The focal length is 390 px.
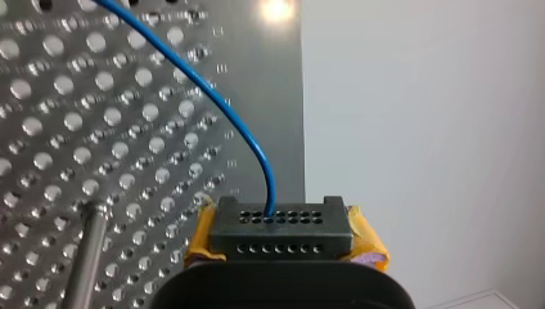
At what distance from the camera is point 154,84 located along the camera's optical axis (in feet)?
0.703

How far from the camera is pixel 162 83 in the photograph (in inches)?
8.47

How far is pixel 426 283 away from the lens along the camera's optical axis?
52.20 inches

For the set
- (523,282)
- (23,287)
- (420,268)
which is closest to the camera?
(23,287)

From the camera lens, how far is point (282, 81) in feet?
0.770

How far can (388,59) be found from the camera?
2.415 feet

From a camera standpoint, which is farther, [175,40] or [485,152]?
[485,152]

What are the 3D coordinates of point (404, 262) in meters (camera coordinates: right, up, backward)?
(0.420, -0.312, -1.255)

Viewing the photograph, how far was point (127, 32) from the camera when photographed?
0.201 metres

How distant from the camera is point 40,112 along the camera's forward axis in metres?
0.203

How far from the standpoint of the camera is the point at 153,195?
0.780 feet

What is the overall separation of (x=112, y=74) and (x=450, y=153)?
1032mm

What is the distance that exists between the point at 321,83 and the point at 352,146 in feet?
0.708

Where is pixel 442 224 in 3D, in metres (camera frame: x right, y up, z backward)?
(0.534, -0.187, -1.230)

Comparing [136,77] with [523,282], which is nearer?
[136,77]

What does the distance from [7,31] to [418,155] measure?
3.087 ft

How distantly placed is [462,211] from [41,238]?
124.4cm

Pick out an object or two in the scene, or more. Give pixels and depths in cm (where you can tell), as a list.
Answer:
- thin blue cable [212,97]
- slim upright metal post [90,251]: 19.3 cm
- perforated metal table [63,129]: 21.0 cm
